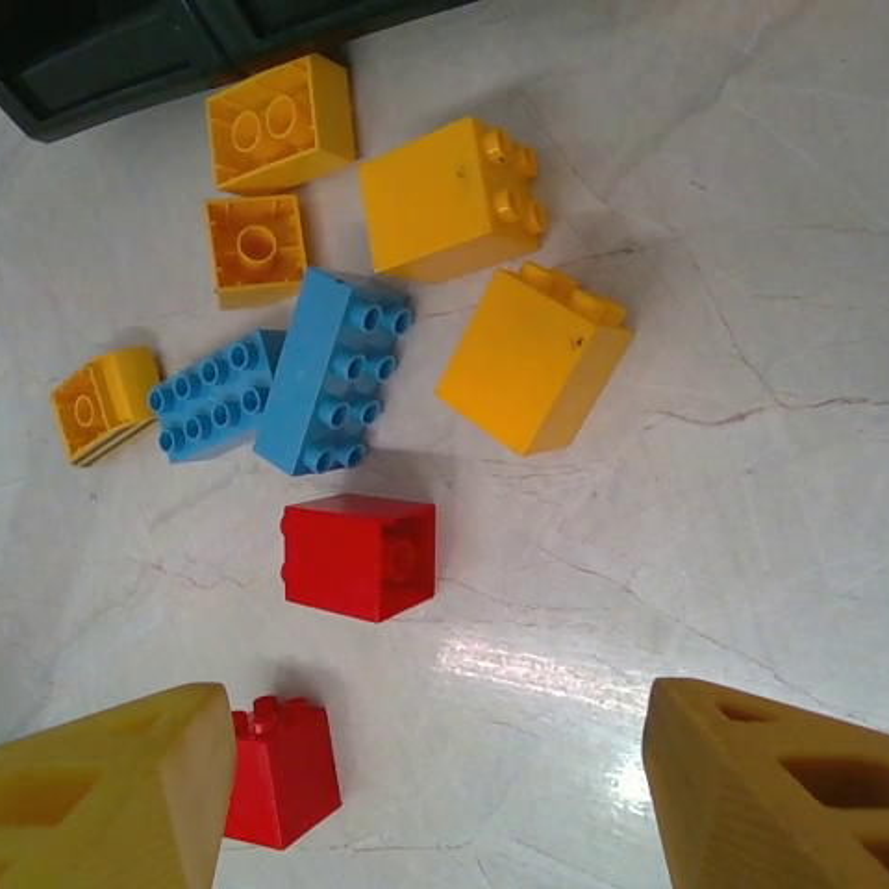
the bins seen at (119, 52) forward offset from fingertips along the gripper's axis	21.6 centimetres.
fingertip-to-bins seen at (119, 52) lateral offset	Left: 10.8 centimetres.
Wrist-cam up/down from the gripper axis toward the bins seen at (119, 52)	Up.
